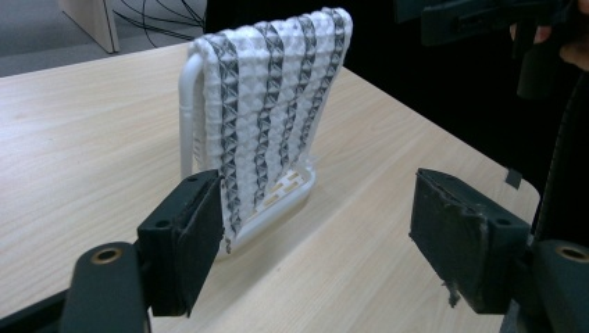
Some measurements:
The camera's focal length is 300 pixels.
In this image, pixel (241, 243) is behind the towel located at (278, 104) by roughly 7.3 cm.
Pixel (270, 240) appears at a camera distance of 30.2 cm.
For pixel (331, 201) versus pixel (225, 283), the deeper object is pixel (331, 201).
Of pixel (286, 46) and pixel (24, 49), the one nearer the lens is pixel (286, 46).
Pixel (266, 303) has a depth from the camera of 26.0 cm.
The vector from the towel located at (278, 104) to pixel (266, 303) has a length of 17.0 cm.
